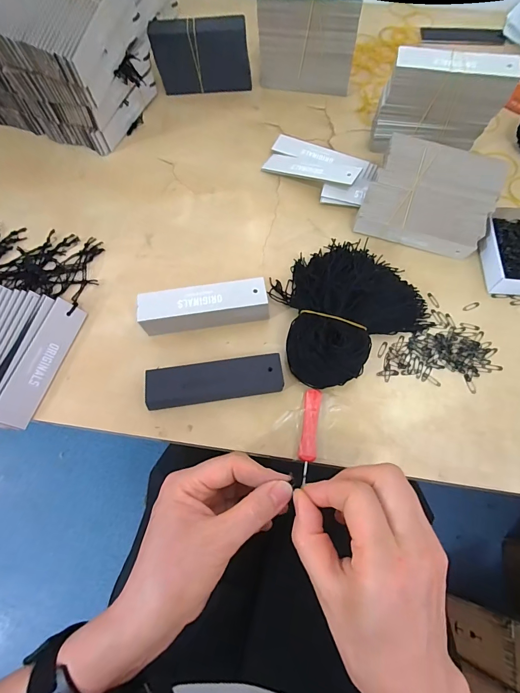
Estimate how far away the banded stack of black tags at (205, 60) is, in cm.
47.8
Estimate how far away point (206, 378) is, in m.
0.312
